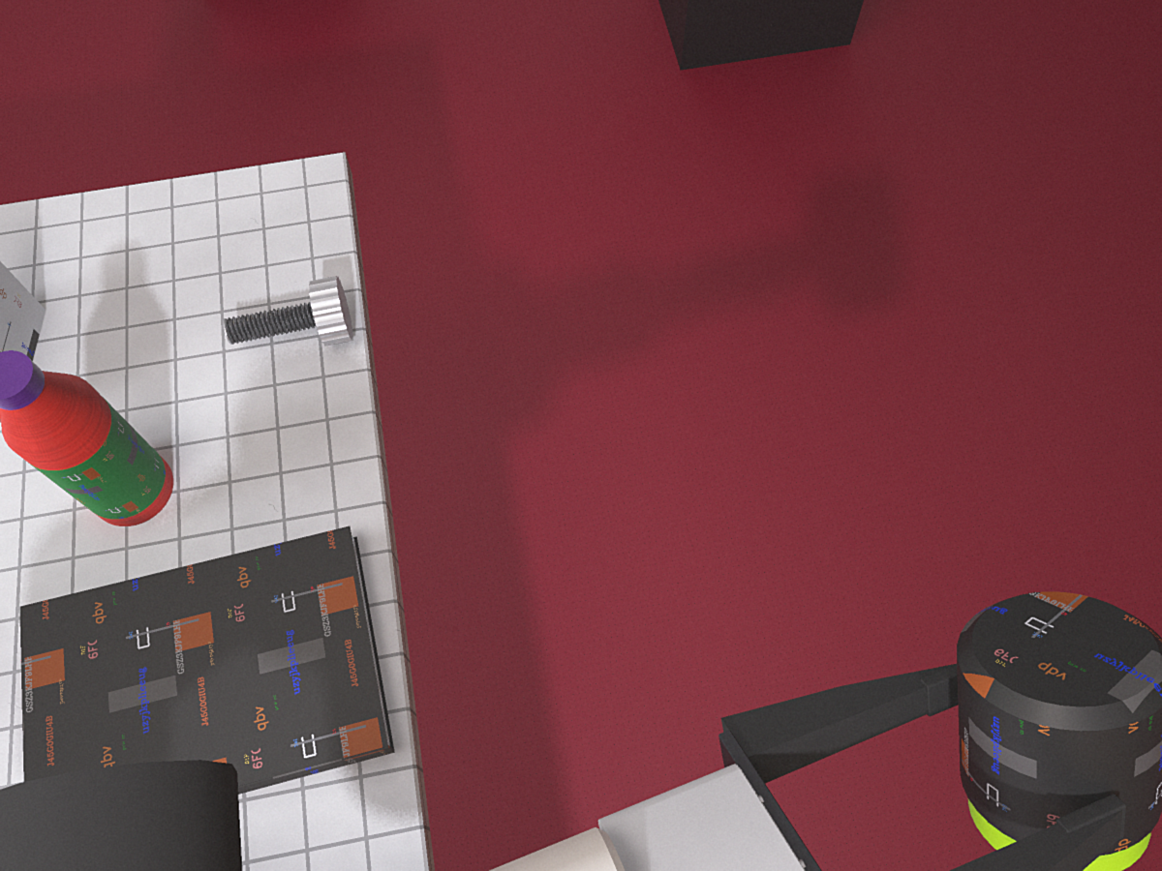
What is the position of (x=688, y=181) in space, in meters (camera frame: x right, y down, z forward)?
(0.186, -0.443, 1.724)

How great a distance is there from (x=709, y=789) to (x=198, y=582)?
376 millimetres

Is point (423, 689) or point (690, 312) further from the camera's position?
point (690, 312)

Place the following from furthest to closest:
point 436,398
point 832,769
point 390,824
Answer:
point 436,398 → point 832,769 → point 390,824

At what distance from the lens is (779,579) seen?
4.669ft

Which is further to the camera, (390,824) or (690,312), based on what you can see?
(690,312)

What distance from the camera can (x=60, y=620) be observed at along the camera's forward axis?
623 millimetres

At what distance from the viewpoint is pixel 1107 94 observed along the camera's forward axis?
70.88 inches

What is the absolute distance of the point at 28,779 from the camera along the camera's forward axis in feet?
1.913

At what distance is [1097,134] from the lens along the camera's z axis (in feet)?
5.780

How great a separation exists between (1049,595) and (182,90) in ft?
5.982

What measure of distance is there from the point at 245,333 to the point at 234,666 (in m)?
0.235

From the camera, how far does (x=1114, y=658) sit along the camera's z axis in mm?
382

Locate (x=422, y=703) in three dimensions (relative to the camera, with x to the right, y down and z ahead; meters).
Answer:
(-0.217, 0.366, 1.354)

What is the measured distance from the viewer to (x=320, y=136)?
1.772m

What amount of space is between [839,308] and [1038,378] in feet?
1.071

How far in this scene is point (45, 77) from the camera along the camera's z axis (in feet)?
6.024
